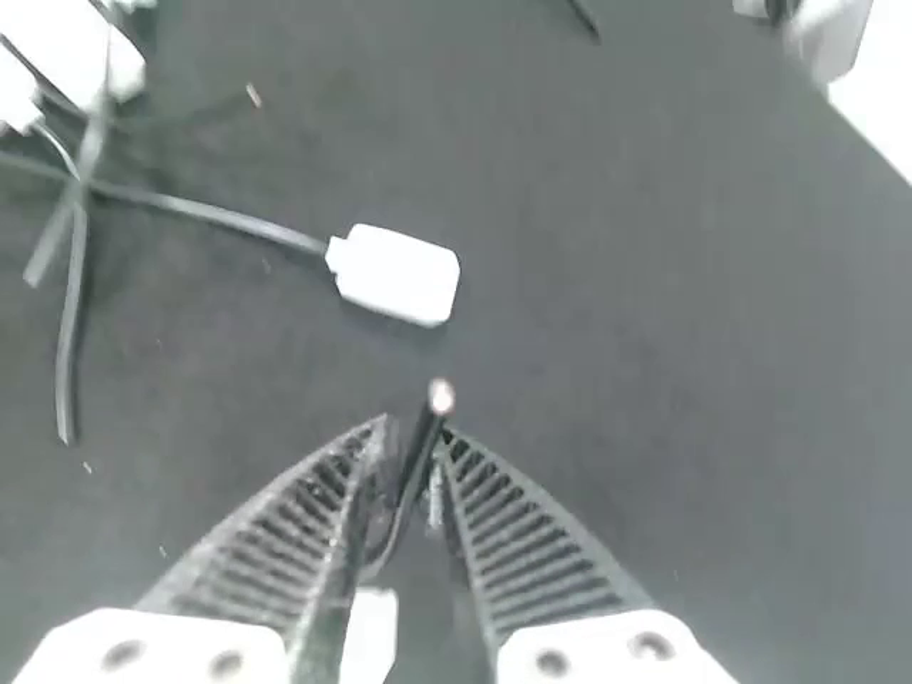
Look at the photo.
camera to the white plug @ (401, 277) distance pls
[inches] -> The camera is 11.5 inches from the white plug @ (401, 277).
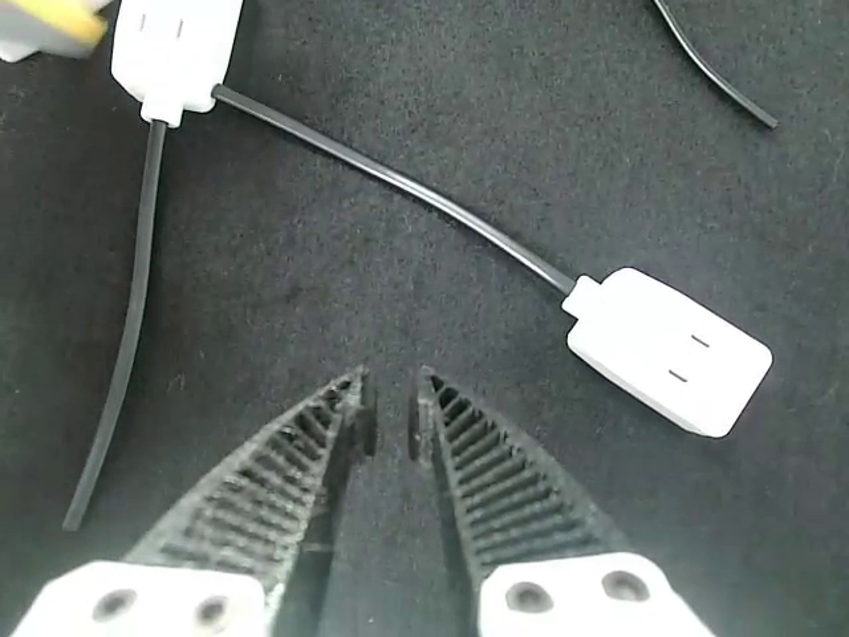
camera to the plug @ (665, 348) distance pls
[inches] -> The camera is 6.6 inches from the plug @ (665, 348).
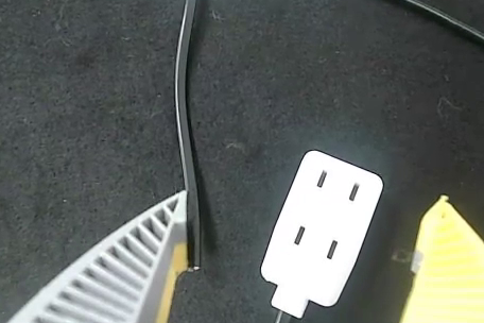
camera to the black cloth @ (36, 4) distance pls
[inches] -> The camera is 8.8 inches from the black cloth @ (36, 4).
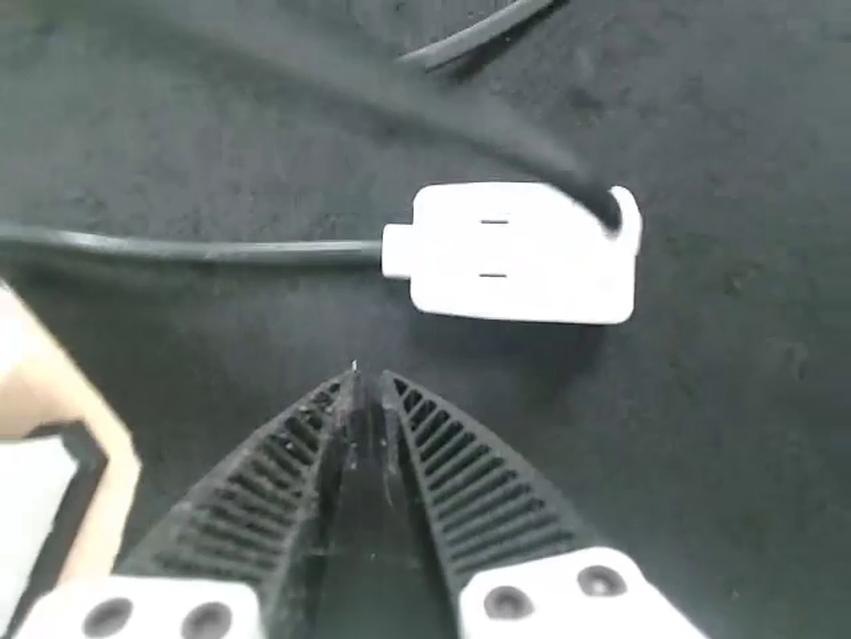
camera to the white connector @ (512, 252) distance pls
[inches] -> The camera is 5.1 inches from the white connector @ (512, 252).
